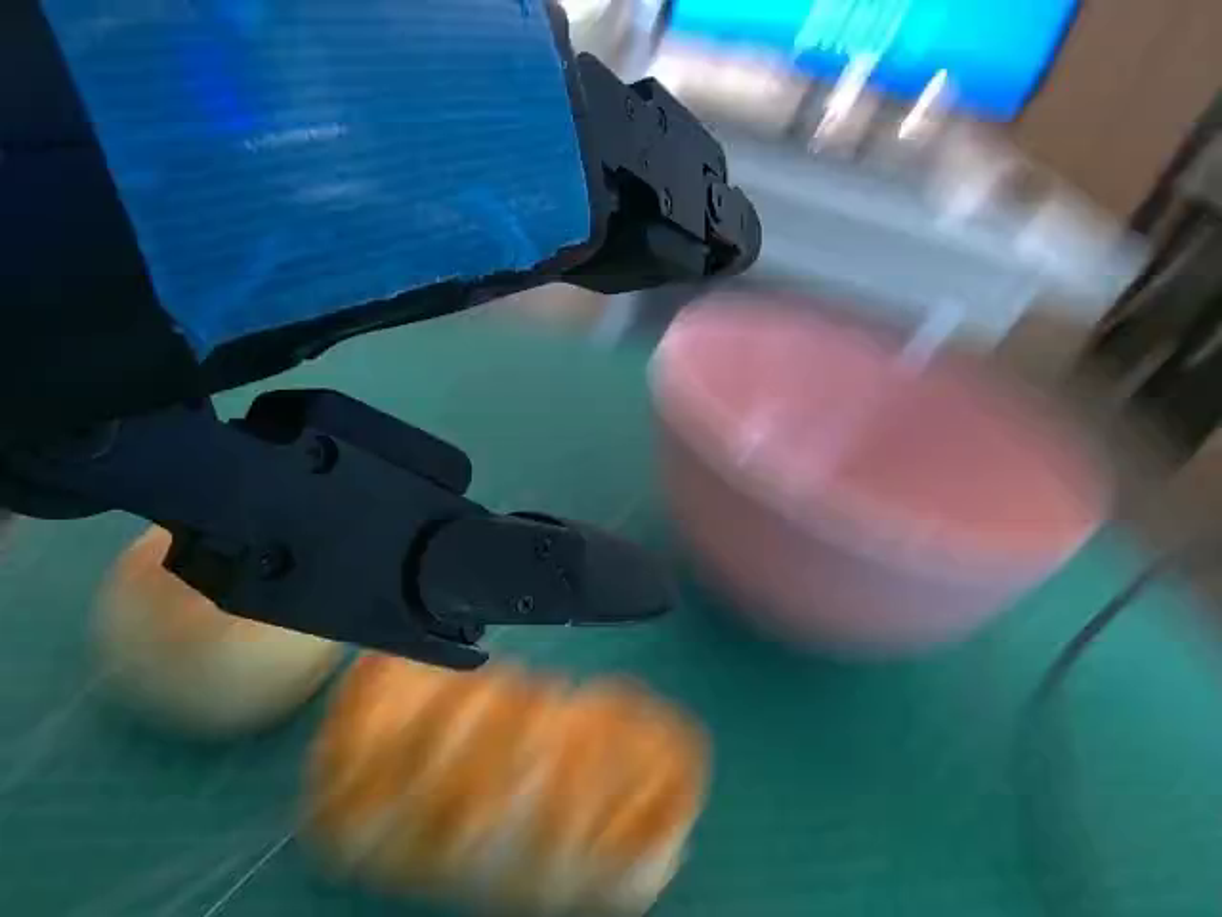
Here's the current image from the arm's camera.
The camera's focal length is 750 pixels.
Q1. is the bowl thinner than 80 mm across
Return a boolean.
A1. False

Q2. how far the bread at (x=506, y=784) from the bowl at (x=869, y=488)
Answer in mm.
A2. 277

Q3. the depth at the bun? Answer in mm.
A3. 212

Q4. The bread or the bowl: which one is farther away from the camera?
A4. bowl

